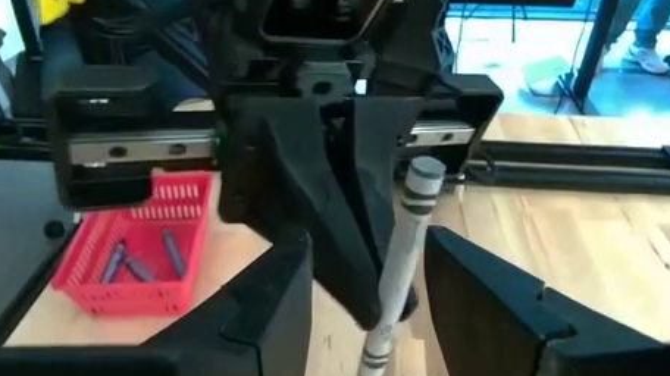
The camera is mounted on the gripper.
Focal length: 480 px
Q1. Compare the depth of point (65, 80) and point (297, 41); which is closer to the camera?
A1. point (65, 80)

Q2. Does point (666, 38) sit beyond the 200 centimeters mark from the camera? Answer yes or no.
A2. Yes.

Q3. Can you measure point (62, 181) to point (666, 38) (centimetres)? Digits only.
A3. 370.8

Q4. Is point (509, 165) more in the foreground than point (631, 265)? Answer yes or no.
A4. No.

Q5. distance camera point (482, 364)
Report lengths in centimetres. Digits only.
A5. 7.7

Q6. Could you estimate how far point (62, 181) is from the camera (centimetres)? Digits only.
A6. 16.3

